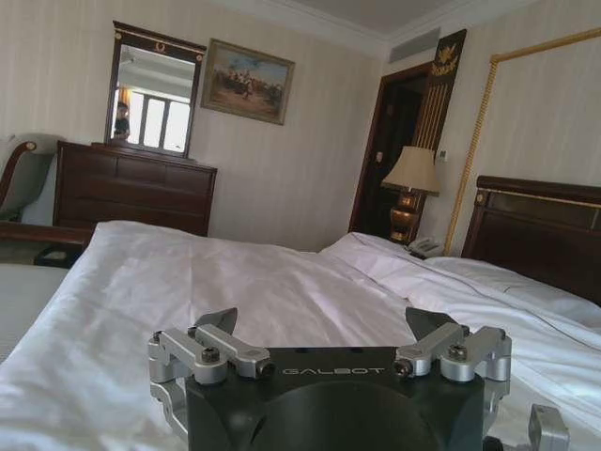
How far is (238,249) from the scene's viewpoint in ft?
5.108

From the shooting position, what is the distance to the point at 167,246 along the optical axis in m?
1.388

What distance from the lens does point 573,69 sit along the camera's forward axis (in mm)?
1989

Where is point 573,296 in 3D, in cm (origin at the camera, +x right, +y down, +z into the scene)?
(121.0, 29.6, 165.0)

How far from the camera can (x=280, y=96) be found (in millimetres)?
3586

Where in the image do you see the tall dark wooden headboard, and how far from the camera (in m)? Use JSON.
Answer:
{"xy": [540, 230], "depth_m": 2.019}

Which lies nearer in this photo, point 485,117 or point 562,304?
point 562,304

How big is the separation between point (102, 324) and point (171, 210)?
239.1 centimetres

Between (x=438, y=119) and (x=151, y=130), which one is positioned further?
(x=151, y=130)

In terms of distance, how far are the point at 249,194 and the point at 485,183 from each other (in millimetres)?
2172

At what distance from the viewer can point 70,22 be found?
9.632 ft

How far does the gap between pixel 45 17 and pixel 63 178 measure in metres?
1.306

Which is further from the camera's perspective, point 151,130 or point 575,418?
point 151,130

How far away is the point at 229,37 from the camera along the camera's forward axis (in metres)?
3.335

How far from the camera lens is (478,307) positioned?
1117 millimetres

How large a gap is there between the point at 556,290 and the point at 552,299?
0.224m

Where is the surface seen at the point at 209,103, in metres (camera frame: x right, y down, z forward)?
(-0.850, -1.157, 3.391)

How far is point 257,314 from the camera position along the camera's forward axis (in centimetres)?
97.5
